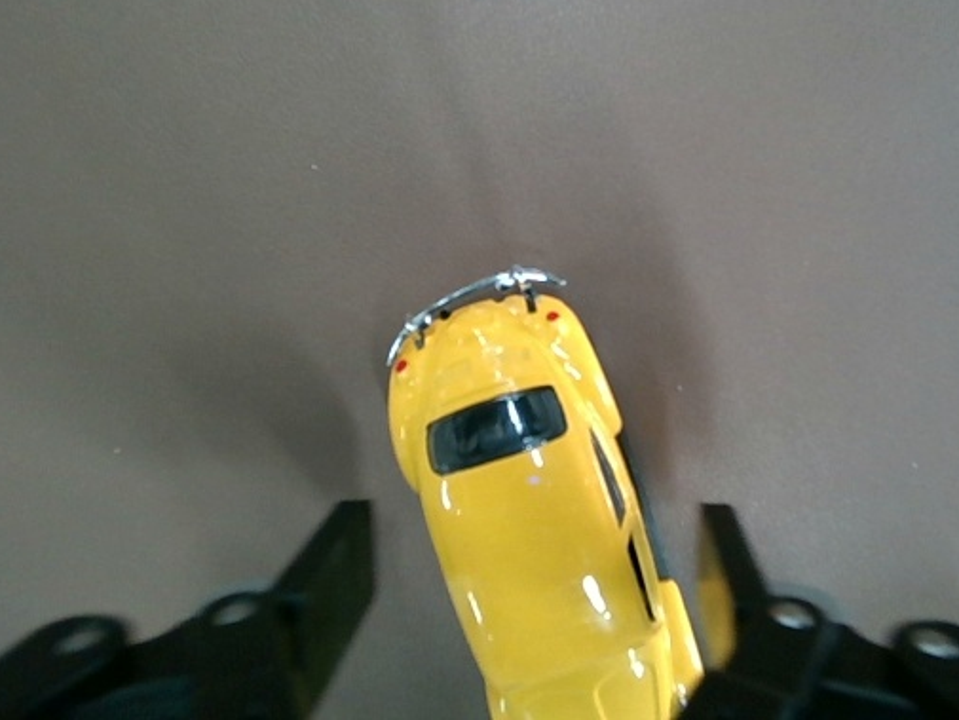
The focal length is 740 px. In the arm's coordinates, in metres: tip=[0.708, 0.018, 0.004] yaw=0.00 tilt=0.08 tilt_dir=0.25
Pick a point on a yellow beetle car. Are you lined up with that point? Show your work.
Yellow beetle car: at (506, 424)
Where the gripper would land: (541, 534)
Error right in the picture ≈ -0.006 m
Error up in the picture ≈ 0.032 m
Picture right, in the arm's axes = (cos(yaw), sin(yaw)) = (cos(0.00), sin(0.00)) = (1.000, 0.000)
Picture up, in the arm's axes = (-sin(yaw), cos(yaw)) = (0.000, 1.000)
Move = error right * picture right + error up * picture up = -0.006 * (1.000, 0.000) + 0.032 * (0.000, 1.000) = (-0.006, 0.032) m
Goal = tip + move = (0.708, 0.018) + (-0.006, 0.032) = (0.702, 0.050) m
Length of the move = sqrt((-0.006)^2 + 0.032^2) = 0.033 m
Lined up (within 0.02 m)? 0.033 >= 0.02, so no
